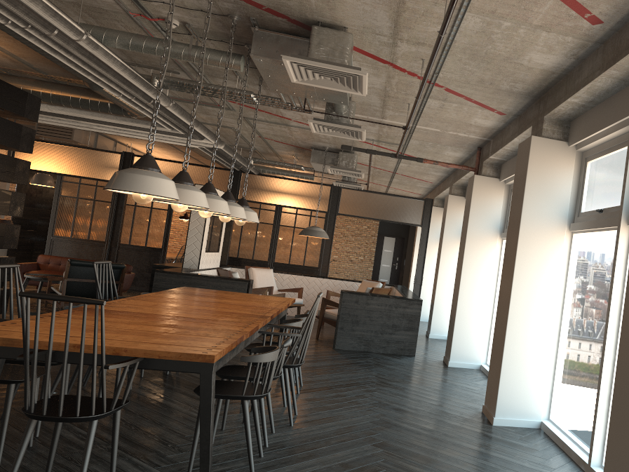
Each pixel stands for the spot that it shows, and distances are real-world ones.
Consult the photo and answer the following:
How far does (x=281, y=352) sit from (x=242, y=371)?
352 millimetres

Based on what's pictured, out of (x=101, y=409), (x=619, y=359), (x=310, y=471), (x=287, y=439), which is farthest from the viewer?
(x=287, y=439)

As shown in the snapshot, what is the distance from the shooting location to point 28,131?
27.4 feet

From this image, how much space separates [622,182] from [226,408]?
341cm

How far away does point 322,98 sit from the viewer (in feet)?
20.0

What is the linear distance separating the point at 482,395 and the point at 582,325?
197 centimetres

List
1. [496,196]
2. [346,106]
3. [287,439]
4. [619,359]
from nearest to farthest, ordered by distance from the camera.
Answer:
[619,359] → [287,439] → [346,106] → [496,196]

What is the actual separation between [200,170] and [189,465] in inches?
383

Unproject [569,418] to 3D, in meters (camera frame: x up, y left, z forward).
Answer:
(-1.56, -2.09, 4.54)

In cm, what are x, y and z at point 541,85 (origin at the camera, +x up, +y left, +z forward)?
(136, -196, 492)

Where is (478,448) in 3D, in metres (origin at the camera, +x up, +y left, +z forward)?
(-1.65, -1.23, 4.35)

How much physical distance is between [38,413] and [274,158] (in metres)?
10.2

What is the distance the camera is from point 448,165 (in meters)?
8.02

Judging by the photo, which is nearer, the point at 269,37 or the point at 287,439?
the point at 287,439

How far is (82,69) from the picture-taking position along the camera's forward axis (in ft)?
20.9

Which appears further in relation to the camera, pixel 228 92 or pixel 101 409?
pixel 228 92

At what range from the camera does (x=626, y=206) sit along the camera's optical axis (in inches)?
151

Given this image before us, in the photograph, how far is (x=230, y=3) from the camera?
4.77m

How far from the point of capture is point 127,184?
3.51m

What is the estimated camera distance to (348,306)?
8523 mm

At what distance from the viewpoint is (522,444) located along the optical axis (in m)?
4.47

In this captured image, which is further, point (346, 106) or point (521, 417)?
point (346, 106)

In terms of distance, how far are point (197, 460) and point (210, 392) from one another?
74cm
